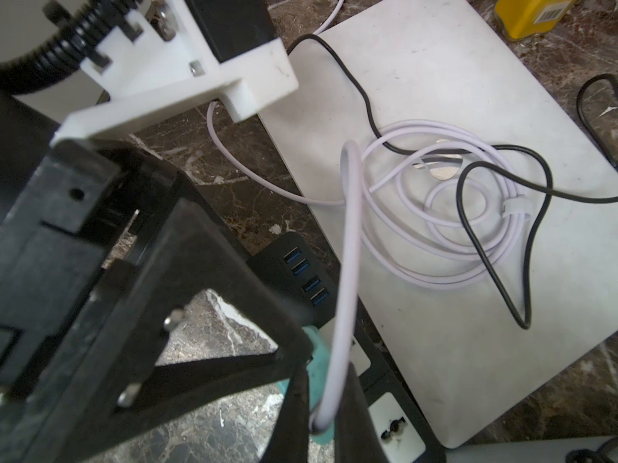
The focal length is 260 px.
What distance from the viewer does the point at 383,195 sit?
7.62 inches

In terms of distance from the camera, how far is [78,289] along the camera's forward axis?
0.074 meters

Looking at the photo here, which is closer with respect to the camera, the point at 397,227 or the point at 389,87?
the point at 397,227

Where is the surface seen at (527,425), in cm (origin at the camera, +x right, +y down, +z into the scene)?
(14.6, 12.0, 16.5)

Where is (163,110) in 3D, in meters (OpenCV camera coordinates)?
(-0.053, -0.041, 0.098)

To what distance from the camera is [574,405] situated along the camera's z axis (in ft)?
0.541

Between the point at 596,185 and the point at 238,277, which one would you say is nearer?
the point at 238,277

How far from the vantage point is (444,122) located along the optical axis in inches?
7.90

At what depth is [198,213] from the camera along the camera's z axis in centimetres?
6.8

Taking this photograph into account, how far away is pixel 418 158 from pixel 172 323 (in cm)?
19.0

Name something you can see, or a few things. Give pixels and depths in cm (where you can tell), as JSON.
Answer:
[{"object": "strip", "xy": [294, 256], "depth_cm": 17.3}, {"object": "charger", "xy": [317, 360]}, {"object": "white laptop", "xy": [475, 200], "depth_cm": 18.8}]

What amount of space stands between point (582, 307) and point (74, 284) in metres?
0.267

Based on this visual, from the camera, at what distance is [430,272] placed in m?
0.179

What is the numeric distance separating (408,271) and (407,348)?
48 mm

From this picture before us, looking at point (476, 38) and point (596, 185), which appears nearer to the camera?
point (596, 185)

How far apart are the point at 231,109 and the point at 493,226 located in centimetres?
18.7

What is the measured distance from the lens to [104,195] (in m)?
0.073

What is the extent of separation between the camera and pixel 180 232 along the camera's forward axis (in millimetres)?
64
